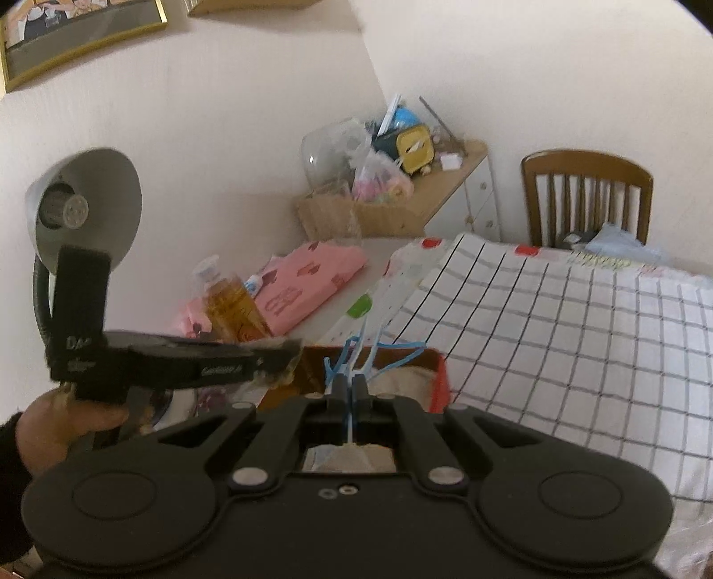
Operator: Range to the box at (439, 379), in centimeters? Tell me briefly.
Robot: The range from the camera to the box at (439, 379) is 29.5 cm.
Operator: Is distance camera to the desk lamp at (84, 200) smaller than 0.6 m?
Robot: yes
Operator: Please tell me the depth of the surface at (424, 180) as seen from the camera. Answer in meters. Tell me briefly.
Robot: From the lens, the surface at (424, 180) is about 0.886 m away.
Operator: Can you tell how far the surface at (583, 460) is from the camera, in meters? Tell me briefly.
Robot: Relative to the camera, the surface at (583, 460) sits at a depth of 0.052 m.
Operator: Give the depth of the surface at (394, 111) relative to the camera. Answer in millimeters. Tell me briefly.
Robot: The distance between the lens and the surface at (394, 111) is 971 mm.
